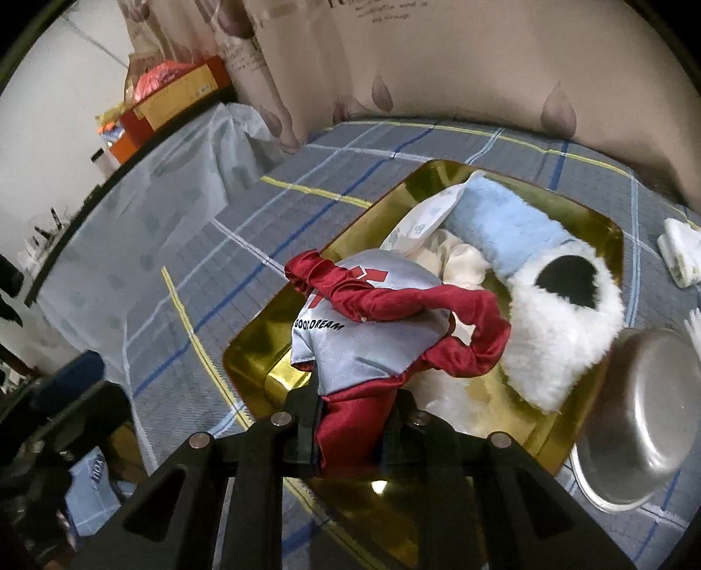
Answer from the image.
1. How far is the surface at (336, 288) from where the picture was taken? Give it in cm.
11.0 cm.
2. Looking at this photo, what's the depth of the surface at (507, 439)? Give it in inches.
2.6 in.
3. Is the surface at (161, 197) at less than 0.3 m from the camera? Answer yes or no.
No.
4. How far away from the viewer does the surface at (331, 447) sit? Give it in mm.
72 mm.
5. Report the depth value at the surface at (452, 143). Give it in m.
0.304 m.
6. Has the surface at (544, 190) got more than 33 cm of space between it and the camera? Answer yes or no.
No.
